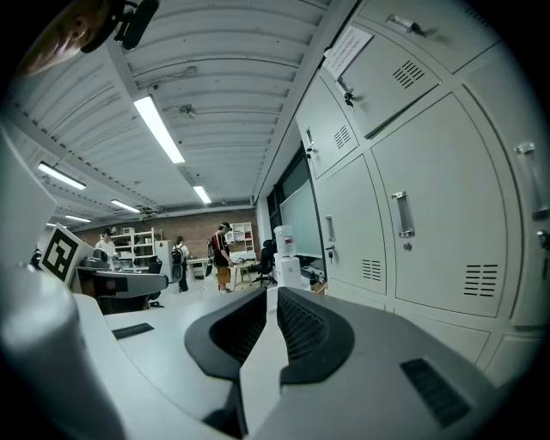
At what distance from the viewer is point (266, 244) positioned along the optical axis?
124.35 inches

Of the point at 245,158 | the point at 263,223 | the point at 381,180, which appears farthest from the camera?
the point at 263,223

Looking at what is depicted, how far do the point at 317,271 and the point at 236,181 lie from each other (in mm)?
3152

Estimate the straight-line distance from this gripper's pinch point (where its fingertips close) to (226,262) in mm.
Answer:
2743

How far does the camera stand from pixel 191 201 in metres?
4.172

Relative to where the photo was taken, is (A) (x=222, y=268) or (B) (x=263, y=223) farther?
(B) (x=263, y=223)

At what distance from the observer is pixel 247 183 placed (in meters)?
3.878

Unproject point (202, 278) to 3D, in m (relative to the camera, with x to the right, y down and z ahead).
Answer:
(-2.596, 2.011, 4.224)

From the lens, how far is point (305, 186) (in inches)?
85.36

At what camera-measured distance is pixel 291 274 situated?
1712 millimetres

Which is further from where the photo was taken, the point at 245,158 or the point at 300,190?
the point at 245,158

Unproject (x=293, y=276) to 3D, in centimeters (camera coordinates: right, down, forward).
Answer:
(27.8, 73.6, 171.5)

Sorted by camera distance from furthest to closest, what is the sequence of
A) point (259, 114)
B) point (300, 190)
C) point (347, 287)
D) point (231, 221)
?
point (231, 221), point (300, 190), point (259, 114), point (347, 287)

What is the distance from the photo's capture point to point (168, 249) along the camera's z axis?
3601 mm

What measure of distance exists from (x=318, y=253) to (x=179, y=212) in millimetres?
4868

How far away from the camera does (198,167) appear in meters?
2.580

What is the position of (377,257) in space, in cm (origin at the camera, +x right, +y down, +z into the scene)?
(30.3, 10.0, 31.3)

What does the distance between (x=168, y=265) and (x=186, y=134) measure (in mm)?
3947

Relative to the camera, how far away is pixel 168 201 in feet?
12.188

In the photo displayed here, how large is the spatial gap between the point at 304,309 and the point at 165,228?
587.6 centimetres

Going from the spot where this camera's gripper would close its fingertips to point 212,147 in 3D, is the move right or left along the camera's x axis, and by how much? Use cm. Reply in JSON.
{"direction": "left", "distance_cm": 112.3}

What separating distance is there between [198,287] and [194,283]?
46.7 cm

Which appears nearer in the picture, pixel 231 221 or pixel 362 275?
pixel 362 275

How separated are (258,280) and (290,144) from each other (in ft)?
10.302

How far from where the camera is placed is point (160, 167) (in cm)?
210.6

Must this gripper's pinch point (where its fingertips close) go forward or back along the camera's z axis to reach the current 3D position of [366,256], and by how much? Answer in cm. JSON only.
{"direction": "forward", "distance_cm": 24.5}

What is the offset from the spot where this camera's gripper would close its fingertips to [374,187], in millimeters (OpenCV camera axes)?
(293, -153, 203)
